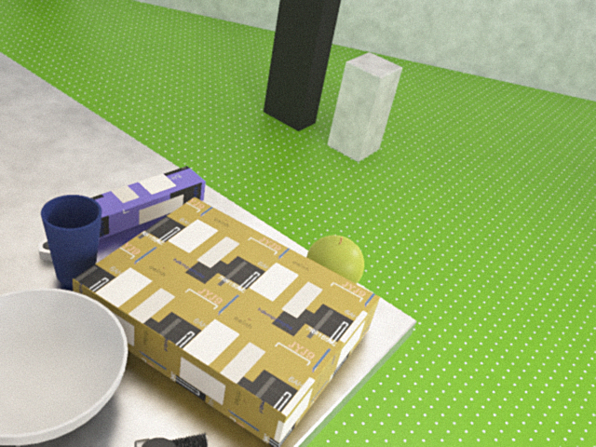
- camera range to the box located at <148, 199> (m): 0.86
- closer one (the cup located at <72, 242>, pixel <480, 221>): cup located at <72, 242>
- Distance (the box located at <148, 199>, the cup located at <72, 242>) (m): 0.16
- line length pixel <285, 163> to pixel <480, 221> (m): 0.73
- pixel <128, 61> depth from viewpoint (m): 2.75
